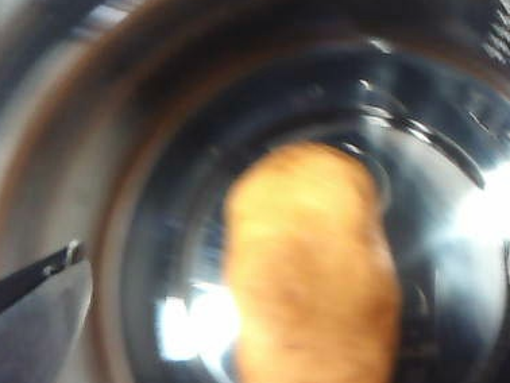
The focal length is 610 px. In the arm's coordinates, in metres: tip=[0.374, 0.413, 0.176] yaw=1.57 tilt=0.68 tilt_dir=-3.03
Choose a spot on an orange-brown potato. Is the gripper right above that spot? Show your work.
Orange-brown potato: at (310, 275)
Where the gripper would land: (318, 280)
Error right in the picture ≈ -0.002 m
Error up in the picture ≈ 0.002 m
Picture right, in the arm's axes = (cos(yaw), sin(yaw)) = (cos(1.57), sin(1.57)) = (0.001, 1.000)
Picture up, in the arm's axes = (-sin(yaw), cos(yaw)) = (-1.000, 0.001)
Move = error right × picture right + error up × picture up = -0.002 × (0.001, 1.000) + 0.002 × (-1.000, 0.001) = (-0.002, -0.002) m
New position = tip + move = (0.374, 0.413) + (-0.002, -0.002) = (0.372, 0.411) m
Distance to move = √((-0.002)² + (-0.002)²) = 0.003 m
Lined up (within 0.02 m)? 0.003 < 0.02, so yes
